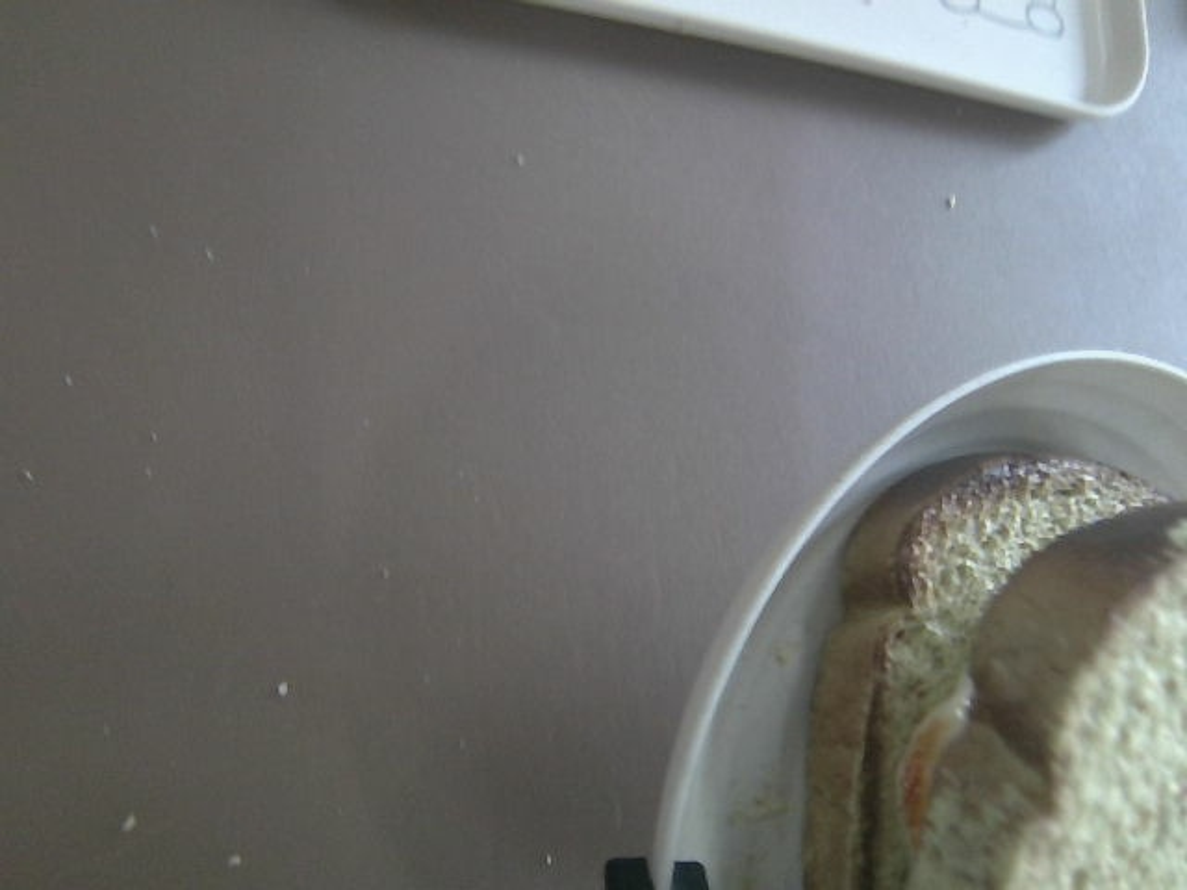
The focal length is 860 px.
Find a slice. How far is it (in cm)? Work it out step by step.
Position in the image: (937, 546)
Endpoints: (807, 813), (1046, 458)
Size in pixels = sqrt((1046 - 807)**2 + (813 - 458)**2) = 428 px
True size ~ 8.7 cm
Distance = focal length * true size / size in pixels = 860 * 8.7 / 428 = 17.5 cm
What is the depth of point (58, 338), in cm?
20.5
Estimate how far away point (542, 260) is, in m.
0.25
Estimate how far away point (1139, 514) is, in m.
0.15
